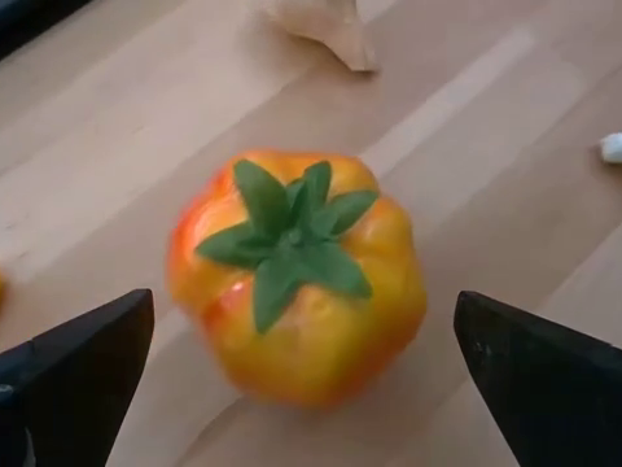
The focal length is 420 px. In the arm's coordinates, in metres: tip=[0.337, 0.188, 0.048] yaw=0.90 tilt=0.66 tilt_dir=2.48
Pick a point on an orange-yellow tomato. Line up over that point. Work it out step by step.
Orange-yellow tomato: pixel (305, 363)
Going straight down, the gripper lands at: (303, 311)
Gap right in the image ≈ 0.000 m
Gap up in the image ≈ -0.013 m
Image right, in the arm's axes = (cos(yaw), sin(yaw)) = (cos(0.90), sin(0.90)) = (0.622, 0.783)
Image up, in the arm's axes = (-sin(yaw), cos(yaw)) = (-0.783, 0.622)
Move = gap right × image right + gap up × image up = 0.000 × (0.622, 0.783) + (-0.013) × (-0.783, 0.622) = (0.010, -0.008) m
New position = tip + move = (0.337, 0.188) + (0.010, -0.008) = (0.347, 0.180) m
Distance to move = √(0.010² + (-0.008)²) = 0.013 m
Lined up before moving (within 0.02 m)? 0.013 < 0.02, so yes
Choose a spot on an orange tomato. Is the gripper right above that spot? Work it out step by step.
Orange tomato: pixel (296, 286)
Going straight down, the gripper lands at: (303, 311)
Gap right in the image ≈ -0.002 m
Gap up in the image ≈ 0.006 m
Image right, in the arm's axes = (cos(yaw), sin(yaw)) = (cos(0.90), sin(0.90)) = (0.622, 0.783)
Image up, in the arm's axes = (-sin(yaw), cos(yaw)) = (-0.783, 0.622)
Move = gap right × image right + gap up × image up = -0.002 × (0.622, 0.783) + 0.006 × (-0.783, 0.622) = (-0.006, 0.002) m
New position = tip + move = (0.337, 0.188) + (-0.006, 0.002) = (0.331, 0.190) m
Distance to move = √((-0.006)² + 0.002²) = 0.006 m
Lined up (within 0.02 m)? 0.006 < 0.02, so yes
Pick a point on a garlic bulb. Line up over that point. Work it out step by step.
Garlic bulb: pixel (322, 20)
Going straight down, the gripper lands at: (303, 311)
Gap right in the image ≈ 0.013 m
Gap up in the image ≈ 0.122 m
Image right, in the arm's axes = (cos(yaw), sin(yaw)) = (cos(0.90), sin(0.90)) = (0.622, 0.783)
Image up, in the arm's axes = (-sin(yaw), cos(yaw)) = (-0.783, 0.622)
Move = gap right × image right + gap up × image up = 0.013 × (0.622, 0.783) + 0.122 × (-0.783, 0.622) = (-0.087, 0.086) m
New position = tip + move = (0.337, 0.188) + (-0.087, 0.086) = (0.250, 0.274) m
Distance to move = √((-0.087)² + 0.086²) = 0.122 m
Lined up before moving (within 0.02 m)? 0.122 ≥ 0.02, so no
